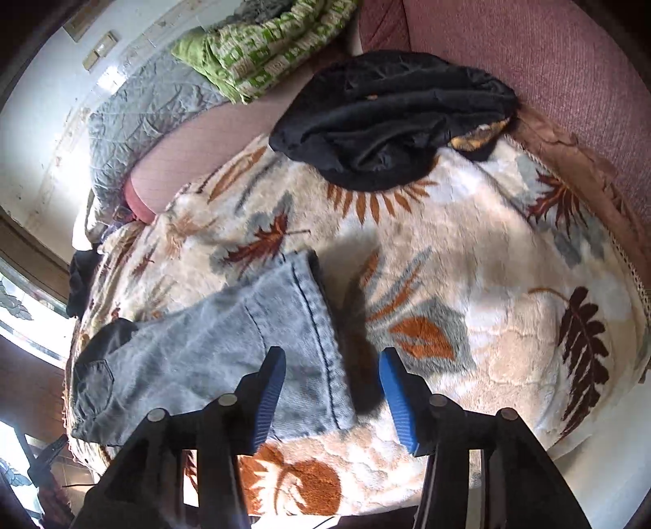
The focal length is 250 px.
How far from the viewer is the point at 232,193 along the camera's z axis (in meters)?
0.421

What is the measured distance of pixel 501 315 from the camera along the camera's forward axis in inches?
6.02

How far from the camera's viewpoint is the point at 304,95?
1.353 ft

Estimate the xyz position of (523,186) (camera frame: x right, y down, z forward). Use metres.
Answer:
(0.207, -0.107, 0.192)

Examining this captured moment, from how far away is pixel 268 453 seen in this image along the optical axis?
17.7cm

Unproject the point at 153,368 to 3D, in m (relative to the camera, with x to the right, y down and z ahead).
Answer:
(-0.224, 0.104, 0.246)

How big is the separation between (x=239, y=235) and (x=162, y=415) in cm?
31.0

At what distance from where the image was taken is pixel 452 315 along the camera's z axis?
0.171 m

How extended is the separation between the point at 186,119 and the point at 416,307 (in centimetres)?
71.7

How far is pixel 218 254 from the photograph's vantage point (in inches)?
12.84

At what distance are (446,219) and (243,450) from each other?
0.781ft

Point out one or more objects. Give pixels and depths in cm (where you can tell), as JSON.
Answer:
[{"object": "black garment", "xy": [390, 118], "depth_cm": 27.2}, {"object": "green patterned quilt", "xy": [260, 44]}, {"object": "jeans", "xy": [228, 346], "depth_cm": 22.0}, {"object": "blanket", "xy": [488, 325], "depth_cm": 15.5}]

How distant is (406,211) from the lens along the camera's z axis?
0.784 ft

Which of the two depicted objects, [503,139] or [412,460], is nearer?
[412,460]

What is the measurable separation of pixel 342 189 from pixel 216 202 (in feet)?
0.904

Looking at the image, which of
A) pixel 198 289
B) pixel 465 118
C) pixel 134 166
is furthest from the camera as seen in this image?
pixel 134 166

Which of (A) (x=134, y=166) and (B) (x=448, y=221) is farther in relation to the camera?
(A) (x=134, y=166)

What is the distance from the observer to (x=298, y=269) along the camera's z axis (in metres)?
0.210
